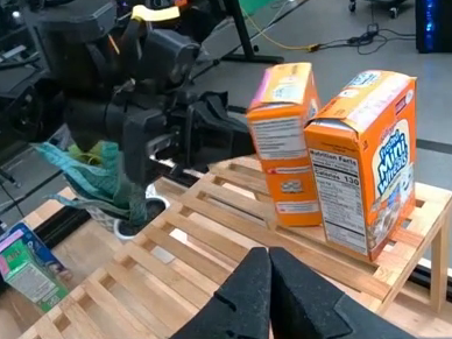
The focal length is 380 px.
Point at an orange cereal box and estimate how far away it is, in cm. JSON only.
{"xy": [361, 131], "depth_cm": 22.2}
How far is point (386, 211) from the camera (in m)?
0.28
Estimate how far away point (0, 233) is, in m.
0.76
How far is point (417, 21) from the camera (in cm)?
256.4
